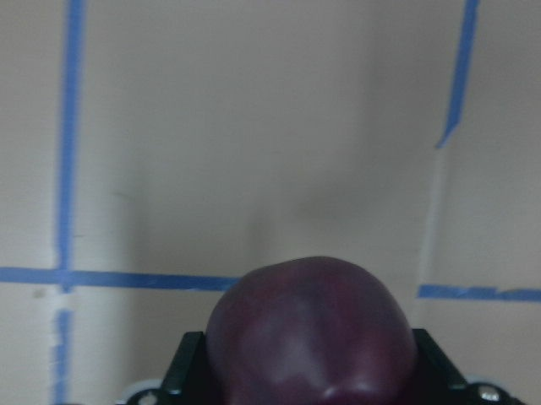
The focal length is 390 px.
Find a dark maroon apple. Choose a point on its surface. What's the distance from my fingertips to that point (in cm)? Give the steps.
Where the fingertips would meet: pixel (303, 344), depth ≈ 16.0 cm
Dark maroon apple: pixel (308, 331), depth ≈ 12.9 cm
Ahead = object depth − fingertip depth = 12.9 − 16.0 = -3.1 cm
Right of the fingertips ≈ -0.1 cm
Down from the fingertips ≈ -1.6 cm
Distance = √(ahead² + right² + down²) = √((-3.1)² + (-0.1)² + (-1.6)²) = 3.5 cm
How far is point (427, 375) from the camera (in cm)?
12.7
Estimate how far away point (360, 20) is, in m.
0.249
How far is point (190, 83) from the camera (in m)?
0.245
